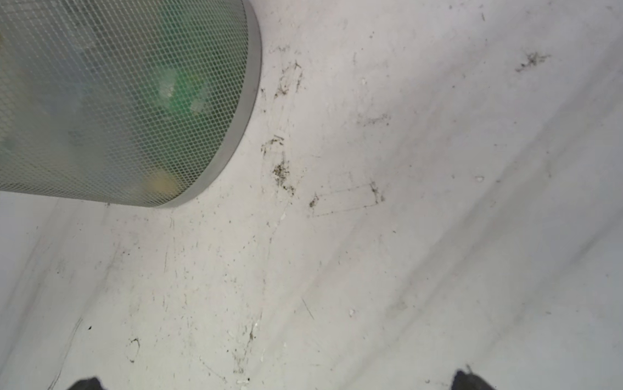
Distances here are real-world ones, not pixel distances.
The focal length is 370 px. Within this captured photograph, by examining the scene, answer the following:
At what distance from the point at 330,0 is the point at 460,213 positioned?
0.560ft

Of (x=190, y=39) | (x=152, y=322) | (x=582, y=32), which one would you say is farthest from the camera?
(x=152, y=322)

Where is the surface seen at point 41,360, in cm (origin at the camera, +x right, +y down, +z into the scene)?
(-33.4, 18.9, 42.5)

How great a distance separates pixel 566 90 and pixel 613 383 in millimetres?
117

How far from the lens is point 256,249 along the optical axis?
0.27 metres

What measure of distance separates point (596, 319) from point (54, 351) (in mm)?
504

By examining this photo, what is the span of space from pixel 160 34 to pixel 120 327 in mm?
265

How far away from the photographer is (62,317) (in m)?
0.41

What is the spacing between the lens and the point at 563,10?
191 mm

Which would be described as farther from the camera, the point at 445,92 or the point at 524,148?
the point at 445,92

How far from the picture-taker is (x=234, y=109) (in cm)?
28.5

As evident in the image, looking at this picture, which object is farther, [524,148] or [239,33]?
[239,33]

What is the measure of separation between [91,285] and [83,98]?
0.27 m

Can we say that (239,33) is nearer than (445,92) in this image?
No

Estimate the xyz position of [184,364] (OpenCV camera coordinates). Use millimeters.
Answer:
(-104, 126, 289)

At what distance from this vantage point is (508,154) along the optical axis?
0.19 metres

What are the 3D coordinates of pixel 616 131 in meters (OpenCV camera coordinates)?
(0.130, -0.026, 0.173)

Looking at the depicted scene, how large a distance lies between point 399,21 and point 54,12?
19.7 cm

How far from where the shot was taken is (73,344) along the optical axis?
15.27 inches

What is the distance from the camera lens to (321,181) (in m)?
0.25

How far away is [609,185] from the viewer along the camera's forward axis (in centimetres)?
17.1

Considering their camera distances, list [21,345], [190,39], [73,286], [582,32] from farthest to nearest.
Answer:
1. [21,345]
2. [73,286]
3. [190,39]
4. [582,32]

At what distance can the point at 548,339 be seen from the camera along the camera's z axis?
0.17 meters
